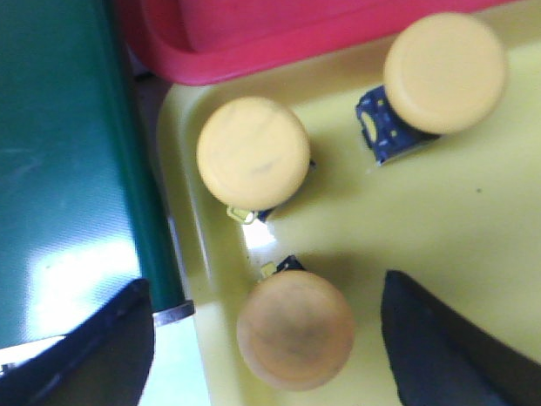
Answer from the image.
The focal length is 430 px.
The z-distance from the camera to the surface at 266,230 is 22 cm.
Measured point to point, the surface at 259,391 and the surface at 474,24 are 17 cm apart.
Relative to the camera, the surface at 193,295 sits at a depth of 19 cm.
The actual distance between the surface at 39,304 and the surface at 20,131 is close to 6 cm.
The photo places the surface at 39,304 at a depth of 15 cm.
